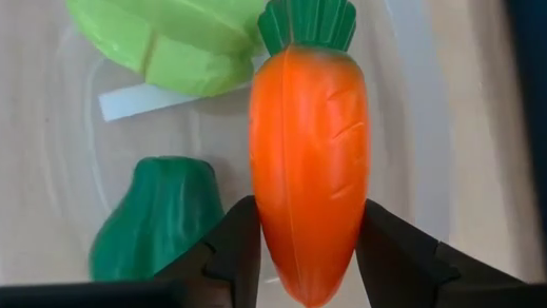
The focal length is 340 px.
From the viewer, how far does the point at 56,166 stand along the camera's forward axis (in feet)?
0.517

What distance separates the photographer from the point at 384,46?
0.153 metres

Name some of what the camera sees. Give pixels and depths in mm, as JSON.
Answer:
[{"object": "carrot", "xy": [308, 175], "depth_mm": 91}, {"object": "tub", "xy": [17, 154], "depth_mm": 159}]

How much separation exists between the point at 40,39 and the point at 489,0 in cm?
20.6

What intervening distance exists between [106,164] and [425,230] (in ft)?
0.484

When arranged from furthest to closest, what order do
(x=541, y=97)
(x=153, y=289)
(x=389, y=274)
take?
(x=541, y=97)
(x=389, y=274)
(x=153, y=289)

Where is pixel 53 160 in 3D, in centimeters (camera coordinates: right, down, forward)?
(-10.1, 0.3, 15.8)

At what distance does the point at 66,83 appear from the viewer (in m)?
0.156

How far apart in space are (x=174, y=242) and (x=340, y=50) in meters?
0.080

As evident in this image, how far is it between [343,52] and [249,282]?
0.071 metres

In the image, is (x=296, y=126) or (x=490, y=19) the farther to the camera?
(x=490, y=19)

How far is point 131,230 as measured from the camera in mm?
112

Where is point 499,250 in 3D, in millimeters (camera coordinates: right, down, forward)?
(103, 44, 150)

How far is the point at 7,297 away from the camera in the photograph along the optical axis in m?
0.036

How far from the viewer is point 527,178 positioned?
0.493 feet

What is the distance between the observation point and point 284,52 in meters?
0.099

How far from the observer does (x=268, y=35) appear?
0.356ft
